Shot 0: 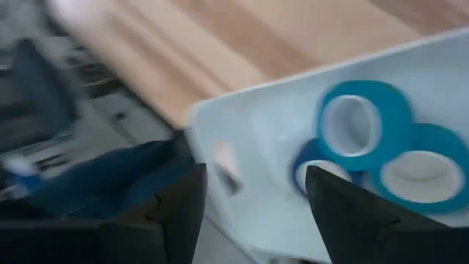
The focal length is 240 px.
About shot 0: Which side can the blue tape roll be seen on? right
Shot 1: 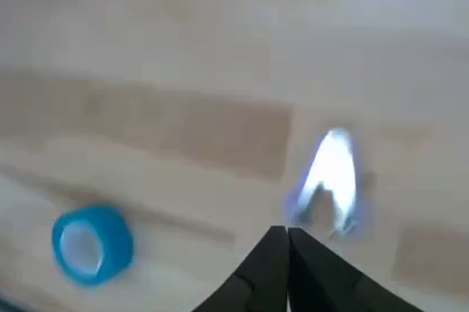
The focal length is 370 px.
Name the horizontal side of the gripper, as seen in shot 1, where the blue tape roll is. left
